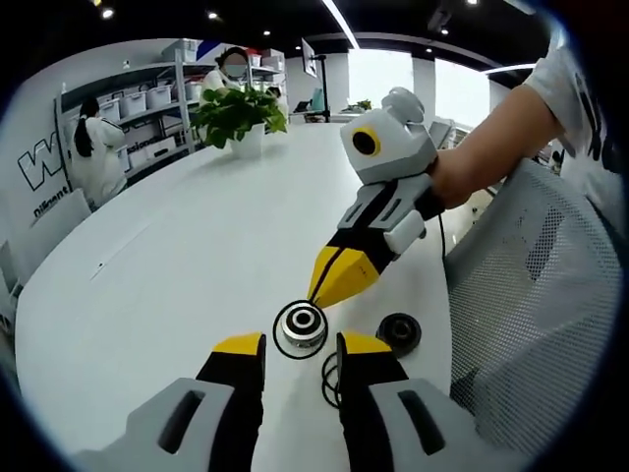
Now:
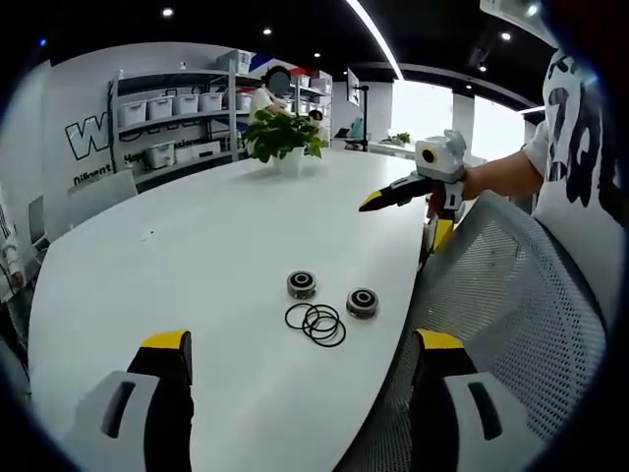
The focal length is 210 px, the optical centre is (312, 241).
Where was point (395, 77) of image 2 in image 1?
[350, 46]
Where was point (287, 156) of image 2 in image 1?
[246, 137]
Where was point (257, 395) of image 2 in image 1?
out of view
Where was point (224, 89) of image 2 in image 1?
[172, 82]
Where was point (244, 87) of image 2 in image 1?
[193, 76]
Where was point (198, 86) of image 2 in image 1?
[145, 83]
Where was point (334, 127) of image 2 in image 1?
[292, 102]
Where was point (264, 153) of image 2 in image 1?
[220, 138]
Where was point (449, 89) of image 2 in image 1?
[408, 54]
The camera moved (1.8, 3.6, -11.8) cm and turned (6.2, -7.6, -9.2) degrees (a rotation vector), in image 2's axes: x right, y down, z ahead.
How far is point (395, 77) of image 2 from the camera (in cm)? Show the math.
Match in image 1: (350, 46)
Lens distortion: too large to triangulate
Estimated depth ~ 368.3 cm
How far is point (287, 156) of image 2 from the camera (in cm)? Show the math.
Match in image 1: (246, 137)
Lens distortion: too large to triangulate
Estimated depth ~ 85.8 cm
